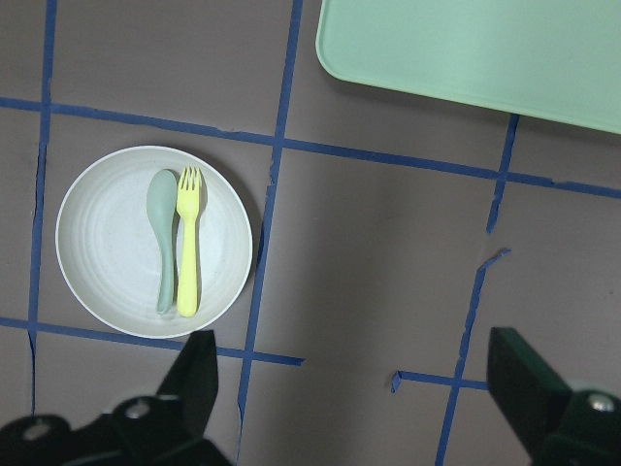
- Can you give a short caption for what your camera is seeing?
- Plate with two utensils on a taped tabletop
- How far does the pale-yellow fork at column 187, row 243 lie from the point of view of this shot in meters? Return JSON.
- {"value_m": 0.471}
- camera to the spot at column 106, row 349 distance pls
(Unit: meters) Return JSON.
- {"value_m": 0.510}
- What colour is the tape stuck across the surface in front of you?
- Dark blue
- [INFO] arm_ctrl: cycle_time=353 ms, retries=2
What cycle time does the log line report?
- 353 ms
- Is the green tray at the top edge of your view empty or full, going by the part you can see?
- Empty
